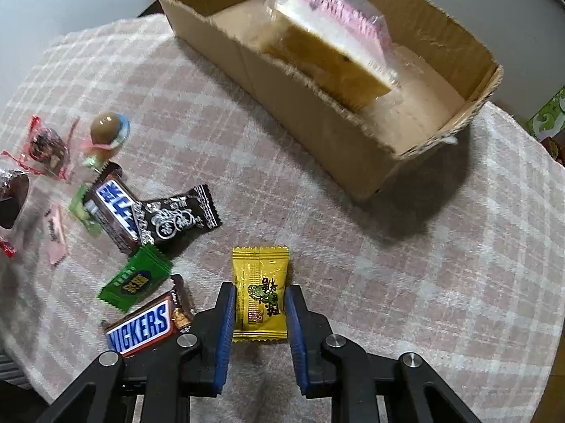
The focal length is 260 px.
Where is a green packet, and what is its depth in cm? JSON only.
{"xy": [147, 266], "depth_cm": 13.4}
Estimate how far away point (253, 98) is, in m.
0.168
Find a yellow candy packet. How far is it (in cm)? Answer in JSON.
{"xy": [259, 268], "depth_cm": 12.6}
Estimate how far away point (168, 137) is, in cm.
17.1
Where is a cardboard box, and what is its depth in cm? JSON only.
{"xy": [359, 150], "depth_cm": 10.2}
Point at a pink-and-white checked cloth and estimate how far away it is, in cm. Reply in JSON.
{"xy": [452, 266], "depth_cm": 13.0}
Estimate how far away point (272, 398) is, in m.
0.123
